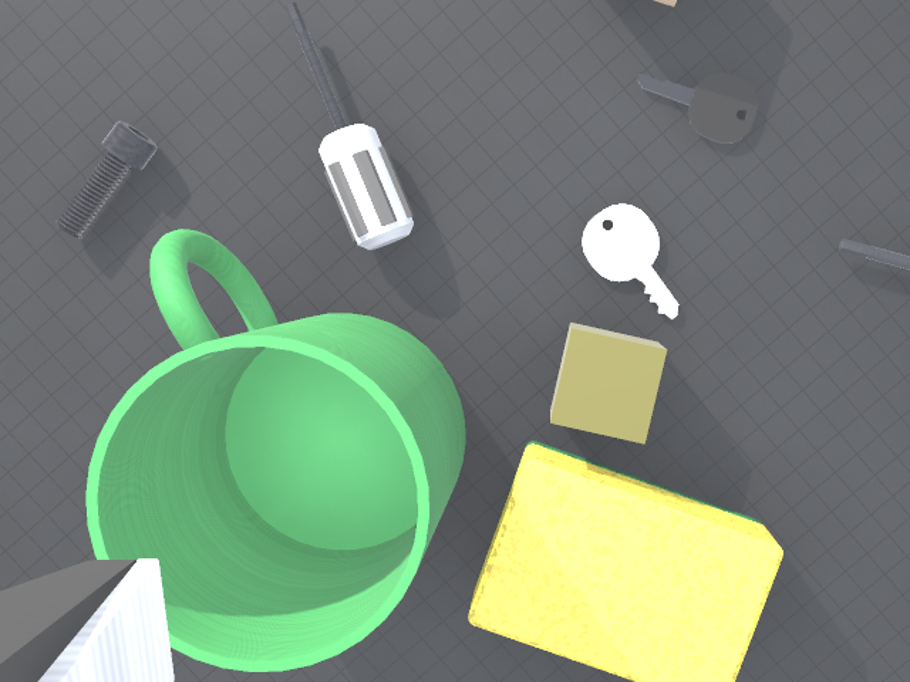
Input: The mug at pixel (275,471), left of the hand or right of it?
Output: left
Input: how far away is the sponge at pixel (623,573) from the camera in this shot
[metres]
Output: 0.347
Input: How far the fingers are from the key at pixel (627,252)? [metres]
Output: 0.268
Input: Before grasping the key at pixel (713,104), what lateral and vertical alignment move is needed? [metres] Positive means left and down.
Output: [-0.044, -0.040]
